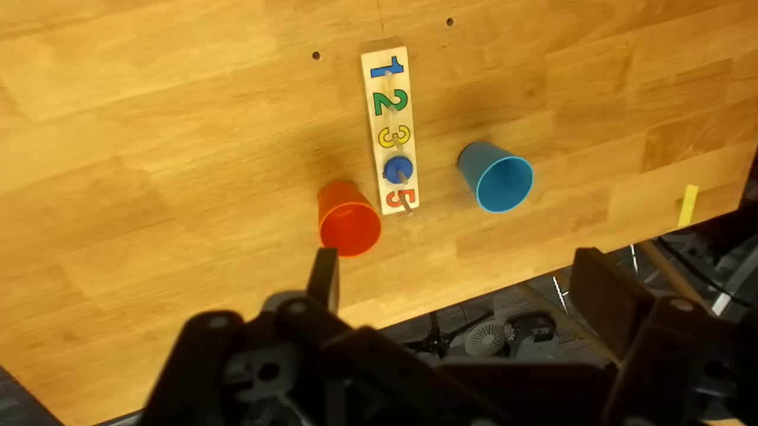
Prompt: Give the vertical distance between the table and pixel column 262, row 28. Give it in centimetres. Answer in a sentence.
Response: It's 0.0 centimeters up.

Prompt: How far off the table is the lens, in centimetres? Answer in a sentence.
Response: It's 51.6 centimeters up.

